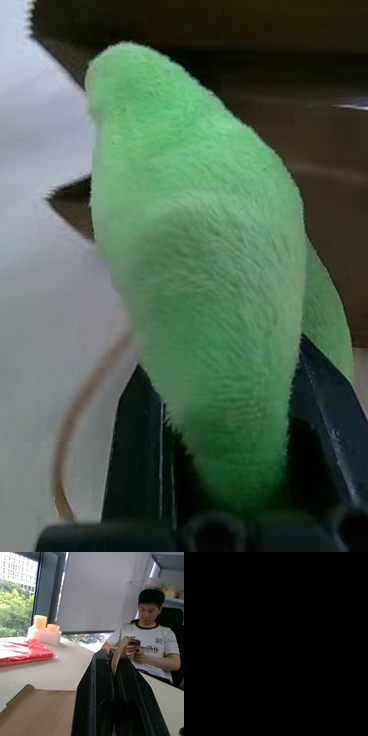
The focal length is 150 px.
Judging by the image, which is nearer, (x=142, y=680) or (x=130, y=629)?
(x=142, y=680)

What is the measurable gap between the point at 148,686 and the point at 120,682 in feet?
0.04

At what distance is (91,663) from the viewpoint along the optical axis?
0.08 m

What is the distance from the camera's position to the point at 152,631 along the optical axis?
1.06 metres

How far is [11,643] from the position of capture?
560mm

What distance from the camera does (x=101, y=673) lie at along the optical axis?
66mm

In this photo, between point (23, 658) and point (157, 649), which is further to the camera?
point (157, 649)

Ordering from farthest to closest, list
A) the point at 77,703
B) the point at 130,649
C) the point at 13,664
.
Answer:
the point at 130,649
the point at 13,664
the point at 77,703

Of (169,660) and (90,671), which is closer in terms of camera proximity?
(90,671)

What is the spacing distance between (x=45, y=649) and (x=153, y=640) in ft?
2.51

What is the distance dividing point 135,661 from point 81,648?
15.35 inches

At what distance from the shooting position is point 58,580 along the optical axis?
1.03 metres

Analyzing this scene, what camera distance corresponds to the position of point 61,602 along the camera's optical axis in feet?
3.53

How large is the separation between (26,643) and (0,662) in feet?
0.54

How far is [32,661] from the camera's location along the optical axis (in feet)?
1.69

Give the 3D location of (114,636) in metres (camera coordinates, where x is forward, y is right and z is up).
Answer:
(1.172, 0.176, 0.061)

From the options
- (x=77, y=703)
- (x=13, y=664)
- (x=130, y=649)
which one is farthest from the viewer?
(x=130, y=649)

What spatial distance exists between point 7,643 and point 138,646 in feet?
2.26

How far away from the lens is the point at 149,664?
95.9 centimetres

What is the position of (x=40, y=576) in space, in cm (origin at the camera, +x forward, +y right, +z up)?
(108.7, -37.8, 49.3)

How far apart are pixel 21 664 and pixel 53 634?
250 mm

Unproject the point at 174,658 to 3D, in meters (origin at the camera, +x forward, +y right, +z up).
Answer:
(1.006, 0.559, -0.097)

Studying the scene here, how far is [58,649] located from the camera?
2.342 ft
